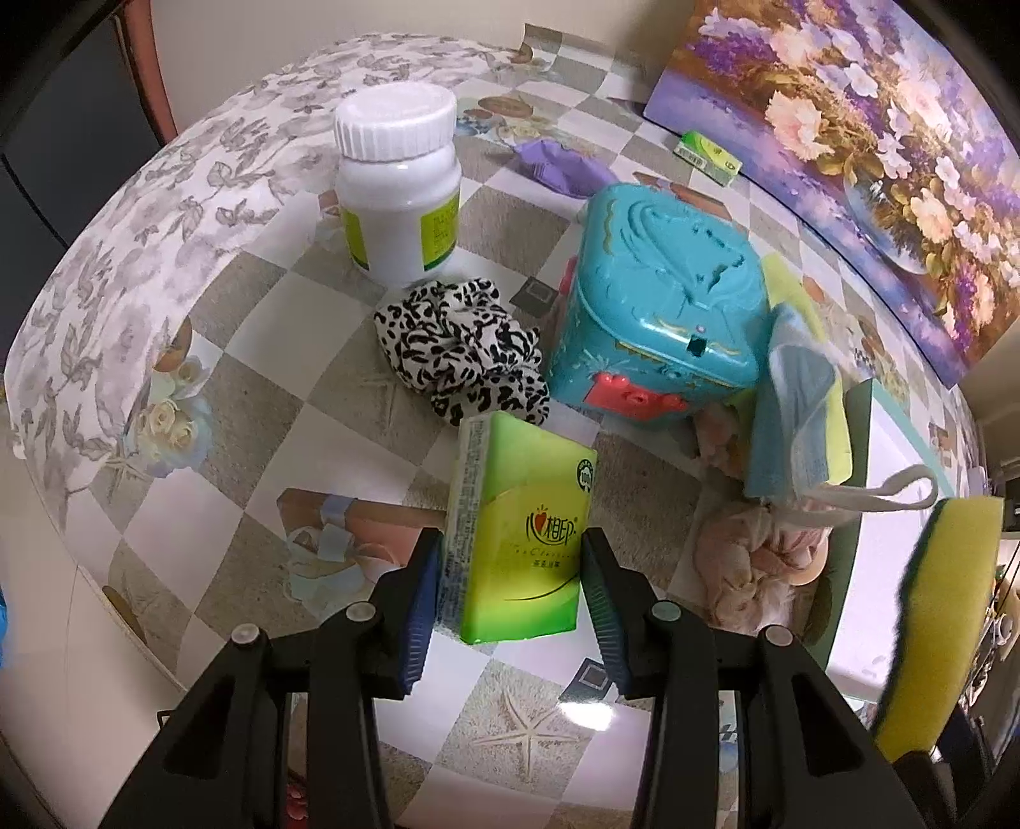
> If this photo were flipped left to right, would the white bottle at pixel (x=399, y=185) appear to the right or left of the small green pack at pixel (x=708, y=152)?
right
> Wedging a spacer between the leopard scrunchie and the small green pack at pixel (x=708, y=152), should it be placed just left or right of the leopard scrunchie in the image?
right
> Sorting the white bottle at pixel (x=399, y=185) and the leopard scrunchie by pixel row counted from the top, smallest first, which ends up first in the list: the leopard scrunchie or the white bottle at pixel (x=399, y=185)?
the white bottle
